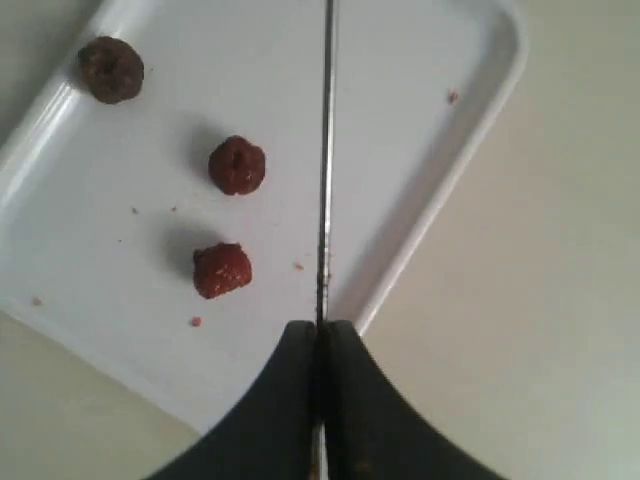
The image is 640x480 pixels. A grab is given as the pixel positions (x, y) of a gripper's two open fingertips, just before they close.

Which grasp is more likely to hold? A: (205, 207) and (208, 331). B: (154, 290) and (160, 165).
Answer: A

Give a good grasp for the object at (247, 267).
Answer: [[174, 281], [272, 254]]

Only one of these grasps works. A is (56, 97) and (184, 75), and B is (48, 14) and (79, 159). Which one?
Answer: A

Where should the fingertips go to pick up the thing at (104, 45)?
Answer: [[79, 112], [155, 39]]

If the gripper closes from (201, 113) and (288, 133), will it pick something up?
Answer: No

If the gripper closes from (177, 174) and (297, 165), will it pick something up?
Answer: Yes

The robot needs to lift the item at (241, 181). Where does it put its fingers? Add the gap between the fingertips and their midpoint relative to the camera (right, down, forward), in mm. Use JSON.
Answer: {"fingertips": [[196, 196], [280, 138]], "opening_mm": 50, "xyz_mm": [-39, -27, 244]}

